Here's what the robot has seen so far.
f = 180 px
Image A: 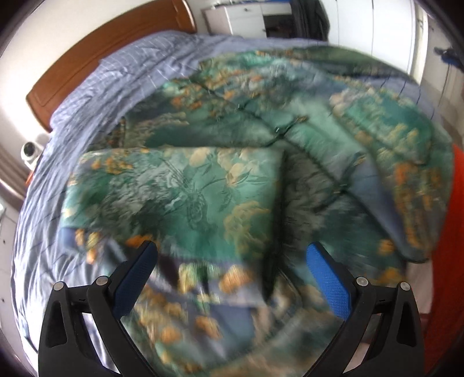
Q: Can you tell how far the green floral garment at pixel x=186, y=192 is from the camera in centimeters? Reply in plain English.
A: Depth: 15.7 cm.
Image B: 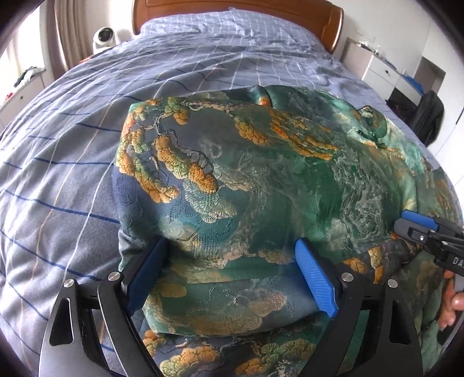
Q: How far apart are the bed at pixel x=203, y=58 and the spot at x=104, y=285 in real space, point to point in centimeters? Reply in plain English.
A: Roughly 47.4 cm.
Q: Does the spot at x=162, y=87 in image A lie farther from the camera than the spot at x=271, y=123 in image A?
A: Yep.
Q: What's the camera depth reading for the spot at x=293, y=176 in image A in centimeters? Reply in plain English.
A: Maybe 16.3 cm.
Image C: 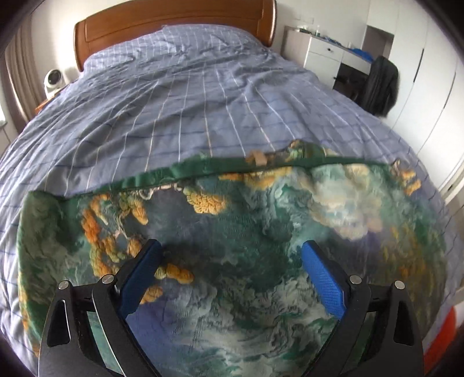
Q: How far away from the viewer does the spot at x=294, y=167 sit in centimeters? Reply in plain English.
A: Estimated at 14.8 cm.
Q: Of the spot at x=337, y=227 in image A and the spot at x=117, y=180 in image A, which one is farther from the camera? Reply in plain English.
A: The spot at x=117, y=180 in image A is the farther one.
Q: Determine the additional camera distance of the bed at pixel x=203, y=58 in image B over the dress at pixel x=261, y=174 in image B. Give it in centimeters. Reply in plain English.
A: Close to 24.3 cm.
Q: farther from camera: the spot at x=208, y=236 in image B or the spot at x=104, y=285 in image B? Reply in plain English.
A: The spot at x=208, y=236 in image B is deeper.
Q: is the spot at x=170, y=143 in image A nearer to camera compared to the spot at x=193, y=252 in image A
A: Nope.
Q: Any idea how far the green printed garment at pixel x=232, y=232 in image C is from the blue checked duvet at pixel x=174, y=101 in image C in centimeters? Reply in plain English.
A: It's about 36.9 cm.
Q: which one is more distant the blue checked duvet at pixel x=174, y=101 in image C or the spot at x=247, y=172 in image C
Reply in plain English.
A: That's the blue checked duvet at pixel x=174, y=101 in image C.
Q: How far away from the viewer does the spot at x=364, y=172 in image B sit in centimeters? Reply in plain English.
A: I'd say 12.2 cm.
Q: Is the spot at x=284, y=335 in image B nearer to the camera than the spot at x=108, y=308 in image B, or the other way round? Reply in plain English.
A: It looks like the spot at x=108, y=308 in image B is nearer.
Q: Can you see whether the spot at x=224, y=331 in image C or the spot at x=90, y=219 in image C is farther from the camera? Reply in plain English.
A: The spot at x=90, y=219 in image C is the more distant one.
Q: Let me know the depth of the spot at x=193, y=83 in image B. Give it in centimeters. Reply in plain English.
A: Its depth is about 22.9 cm.
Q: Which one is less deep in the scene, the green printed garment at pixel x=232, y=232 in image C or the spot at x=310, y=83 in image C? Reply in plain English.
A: Should be the green printed garment at pixel x=232, y=232 in image C.
